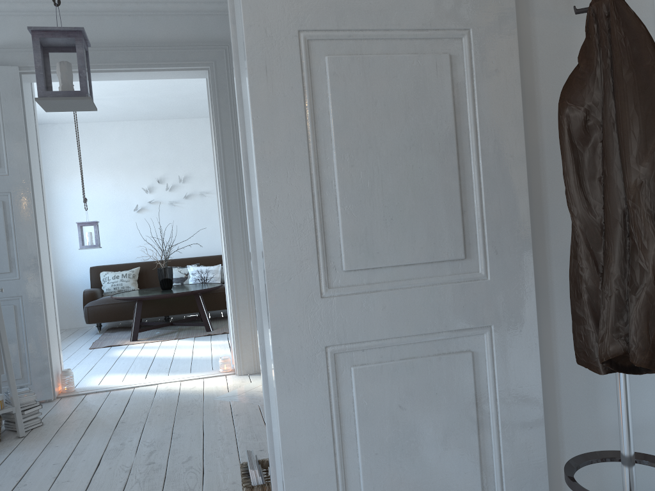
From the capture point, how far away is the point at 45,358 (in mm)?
3979

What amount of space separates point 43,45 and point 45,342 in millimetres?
2267

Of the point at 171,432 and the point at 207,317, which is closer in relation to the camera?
the point at 171,432

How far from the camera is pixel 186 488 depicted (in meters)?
2.40

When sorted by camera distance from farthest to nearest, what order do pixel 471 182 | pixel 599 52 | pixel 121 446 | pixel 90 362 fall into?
pixel 90 362 → pixel 121 446 → pixel 471 182 → pixel 599 52

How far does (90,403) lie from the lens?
12.8 feet

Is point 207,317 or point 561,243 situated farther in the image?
point 207,317

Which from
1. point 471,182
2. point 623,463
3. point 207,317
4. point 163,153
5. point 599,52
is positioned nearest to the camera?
point 599,52

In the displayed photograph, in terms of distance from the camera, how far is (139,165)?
26.1ft

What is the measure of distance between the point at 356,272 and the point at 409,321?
6.9 inches

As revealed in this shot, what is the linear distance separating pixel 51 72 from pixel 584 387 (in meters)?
2.43

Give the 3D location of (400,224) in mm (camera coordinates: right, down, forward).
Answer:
(172, -75, 1334)

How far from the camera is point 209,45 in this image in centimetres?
421

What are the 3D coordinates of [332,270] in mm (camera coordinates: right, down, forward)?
(11, 34, 1310)

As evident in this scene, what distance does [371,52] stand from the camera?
1.32m

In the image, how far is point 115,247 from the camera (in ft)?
26.0

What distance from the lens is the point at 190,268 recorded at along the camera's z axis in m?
7.66

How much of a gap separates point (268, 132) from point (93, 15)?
353 centimetres

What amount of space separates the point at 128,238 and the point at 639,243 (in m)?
7.70

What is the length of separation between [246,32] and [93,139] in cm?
734

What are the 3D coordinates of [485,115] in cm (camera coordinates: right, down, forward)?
(38, -34, 137)

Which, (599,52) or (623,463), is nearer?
(599,52)

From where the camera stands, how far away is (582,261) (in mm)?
1109
